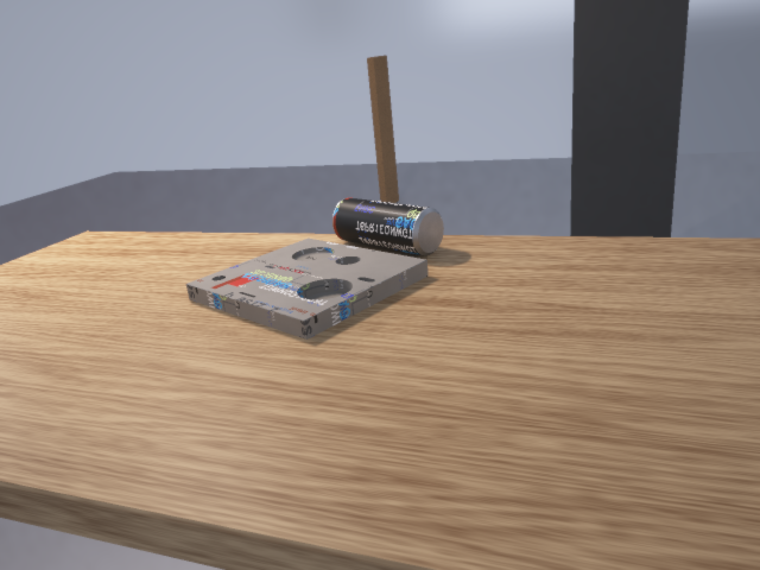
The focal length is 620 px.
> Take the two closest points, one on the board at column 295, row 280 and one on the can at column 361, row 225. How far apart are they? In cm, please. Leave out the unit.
2.8
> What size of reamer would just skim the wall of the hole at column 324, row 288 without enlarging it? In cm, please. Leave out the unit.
5.2
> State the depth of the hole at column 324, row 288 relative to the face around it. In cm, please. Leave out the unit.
1.3
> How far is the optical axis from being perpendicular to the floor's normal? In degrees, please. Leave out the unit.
21
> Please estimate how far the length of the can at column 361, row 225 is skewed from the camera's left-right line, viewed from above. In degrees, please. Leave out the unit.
43
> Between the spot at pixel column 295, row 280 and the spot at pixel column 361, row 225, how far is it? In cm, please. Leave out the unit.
14.2
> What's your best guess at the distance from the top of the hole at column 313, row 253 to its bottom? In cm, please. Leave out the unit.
0.6
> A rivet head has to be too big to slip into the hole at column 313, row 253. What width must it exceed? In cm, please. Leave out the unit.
4.7
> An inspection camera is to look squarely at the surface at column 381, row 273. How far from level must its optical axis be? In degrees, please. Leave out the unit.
89
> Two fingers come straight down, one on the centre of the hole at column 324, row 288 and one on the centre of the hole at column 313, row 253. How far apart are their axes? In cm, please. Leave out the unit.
11.2
